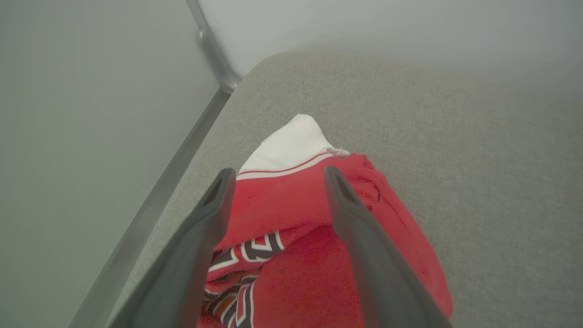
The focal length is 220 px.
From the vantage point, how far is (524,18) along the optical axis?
1.012 feet

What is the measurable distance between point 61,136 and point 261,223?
1.435 ft

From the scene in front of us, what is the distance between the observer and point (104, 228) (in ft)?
1.515

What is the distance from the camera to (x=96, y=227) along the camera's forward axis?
447mm

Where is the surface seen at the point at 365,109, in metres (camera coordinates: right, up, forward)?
(0.086, 0.054, 0.251)

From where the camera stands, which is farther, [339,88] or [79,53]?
[79,53]

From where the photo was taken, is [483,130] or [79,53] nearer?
[483,130]

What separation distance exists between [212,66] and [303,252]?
649 millimetres

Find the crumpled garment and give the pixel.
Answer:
[292,254]

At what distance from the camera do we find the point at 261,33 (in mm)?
537

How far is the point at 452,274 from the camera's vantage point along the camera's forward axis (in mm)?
167

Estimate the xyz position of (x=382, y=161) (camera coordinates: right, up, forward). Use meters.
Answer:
(0.091, -0.004, 0.217)

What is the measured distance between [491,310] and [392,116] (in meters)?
0.185

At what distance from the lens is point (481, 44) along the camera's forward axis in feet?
1.200

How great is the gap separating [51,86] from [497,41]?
71.8 centimetres

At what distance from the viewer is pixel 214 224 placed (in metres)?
0.077

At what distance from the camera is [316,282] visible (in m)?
0.115

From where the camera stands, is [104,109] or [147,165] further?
[147,165]
